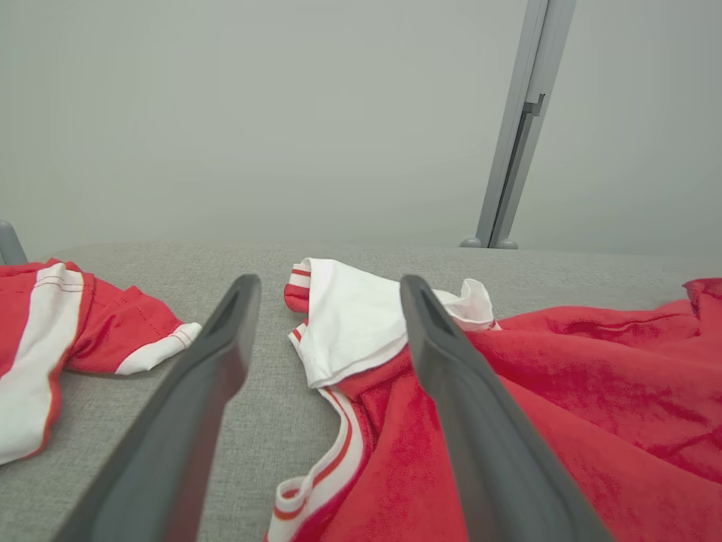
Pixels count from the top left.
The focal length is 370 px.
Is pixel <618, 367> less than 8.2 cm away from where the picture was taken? No.
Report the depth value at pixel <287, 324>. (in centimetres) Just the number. 28
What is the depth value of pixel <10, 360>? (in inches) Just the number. 8
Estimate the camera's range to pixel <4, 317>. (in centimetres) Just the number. 22
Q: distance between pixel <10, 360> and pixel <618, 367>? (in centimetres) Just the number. 35
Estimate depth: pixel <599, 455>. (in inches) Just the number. 7
